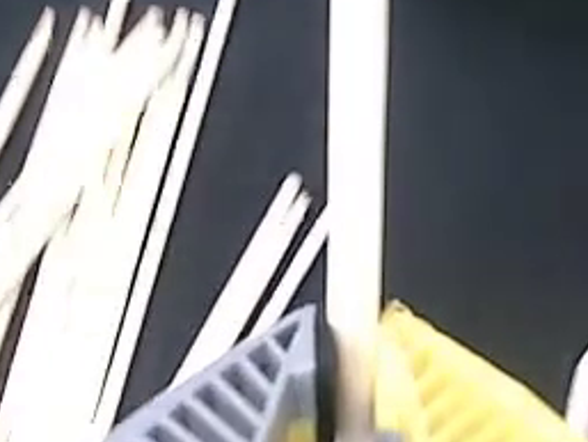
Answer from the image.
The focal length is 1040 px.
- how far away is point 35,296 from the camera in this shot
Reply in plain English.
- Point 35,296 lies at roughly 0.339 m from the camera.
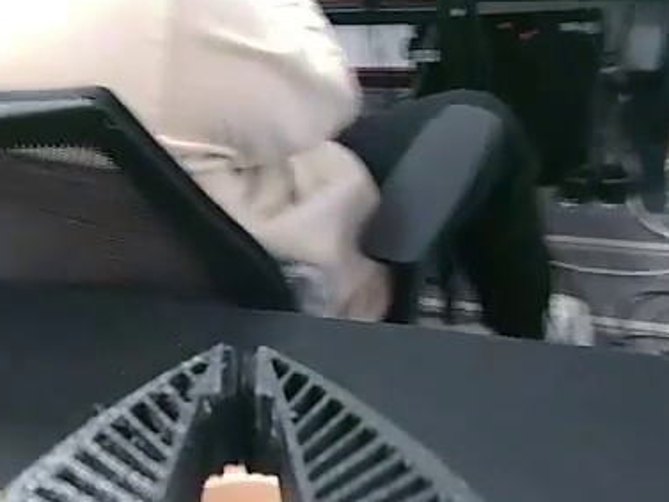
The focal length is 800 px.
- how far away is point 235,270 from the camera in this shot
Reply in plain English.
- Point 235,270 lies at roughly 0.519 m from the camera.
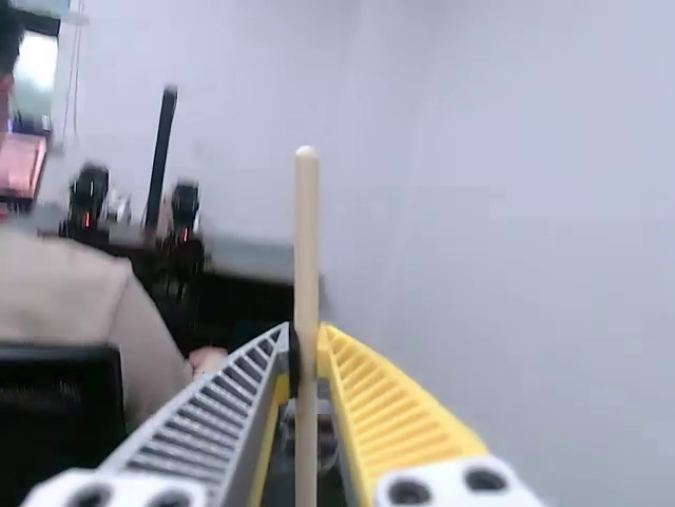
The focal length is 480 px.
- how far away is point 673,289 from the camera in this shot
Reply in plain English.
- Point 673,289 lies at roughly 0.646 m from the camera.
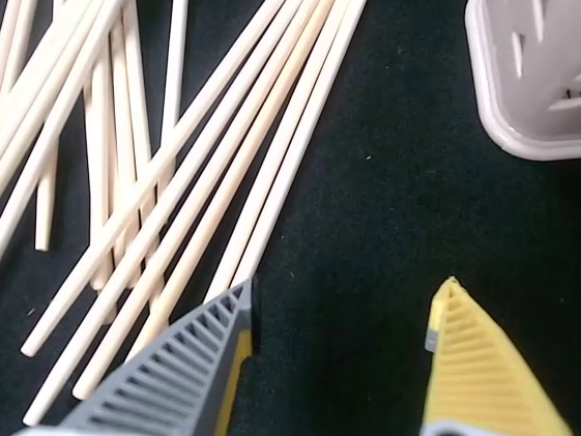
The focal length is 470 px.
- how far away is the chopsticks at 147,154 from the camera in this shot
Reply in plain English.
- The chopsticks at 147,154 lies at roughly 0.168 m from the camera.
